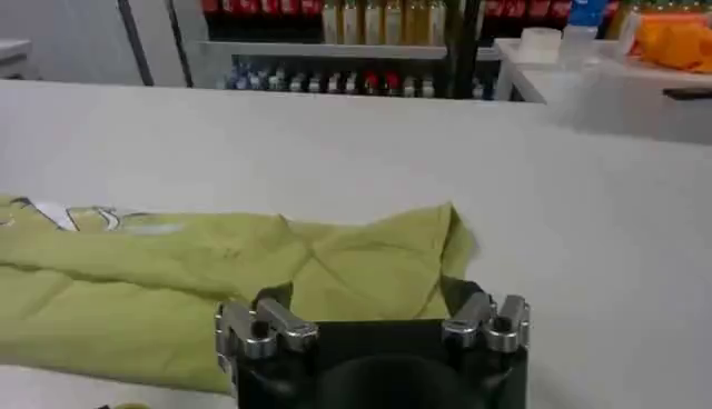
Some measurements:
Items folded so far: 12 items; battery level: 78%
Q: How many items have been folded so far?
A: 12 items
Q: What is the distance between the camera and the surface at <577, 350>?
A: around 9.8 inches
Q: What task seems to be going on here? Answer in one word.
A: Folding
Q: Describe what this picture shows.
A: A black gripper with metal fingers is over a white table where a yellow-green piece of fabric lies, with shelves of bottled drinks in the background.
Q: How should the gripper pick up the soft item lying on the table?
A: Pinch an edge and lift gently
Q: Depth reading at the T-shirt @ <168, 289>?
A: around 11.5 inches
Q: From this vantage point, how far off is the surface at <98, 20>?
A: around 73.8 inches
